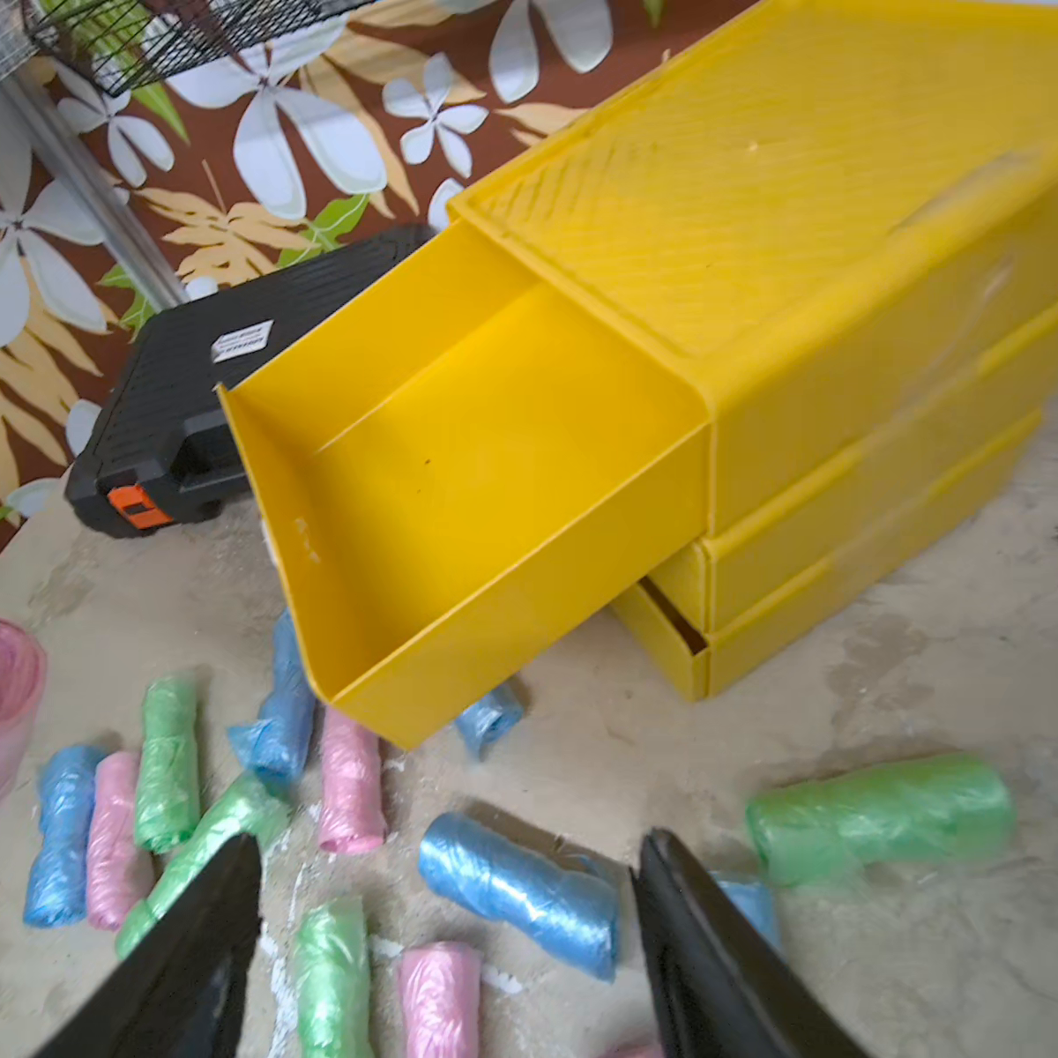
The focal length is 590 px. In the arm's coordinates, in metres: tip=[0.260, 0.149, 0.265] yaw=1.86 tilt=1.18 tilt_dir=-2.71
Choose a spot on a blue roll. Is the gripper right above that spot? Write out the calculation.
Blue roll: at (517, 892)
Spot straight below the gripper: (623, 994)
Gap right in the image ≈ -0.040 m
Gap up in the image ≈ 0.036 m
Image right, in the arm's axes = (cos(yaw), sin(yaw)) = (cos(1.86), sin(1.86)) = (-0.285, 0.958)
Image up, in the arm's axes = (-sin(yaw), cos(yaw)) = (-0.958, -0.285)
Move = gap right × image right + gap up × image up = -0.040 × (-0.285, 0.958) + 0.036 × (-0.958, -0.285) = (-0.023, -0.049) m
Goal = tip + move = (0.260, 0.149) + (-0.023, -0.049) = (0.237, 0.100) m
Distance to move = √((-0.023)² + (-0.049)²) = 0.054 m
Lined up (within 0.02 m)? 0.054 ≥ 0.02, so no
